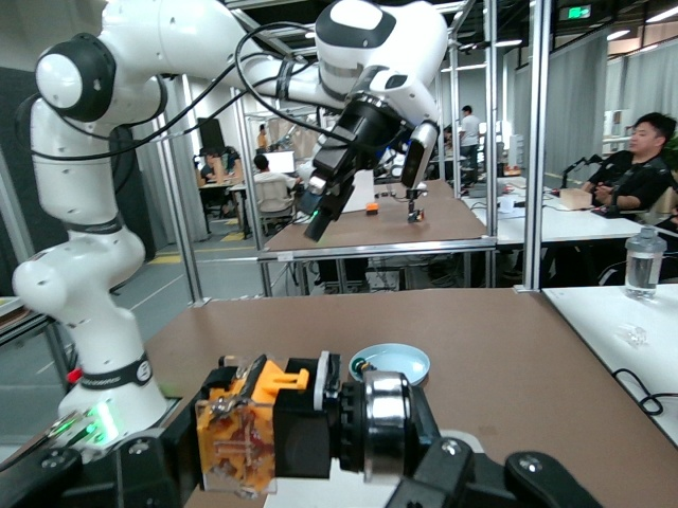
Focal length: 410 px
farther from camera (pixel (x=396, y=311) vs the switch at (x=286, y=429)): Pixel (x=396, y=311)
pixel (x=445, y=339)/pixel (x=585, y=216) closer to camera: Pixel (x=445, y=339)
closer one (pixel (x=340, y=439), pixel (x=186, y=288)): Pixel (x=340, y=439)
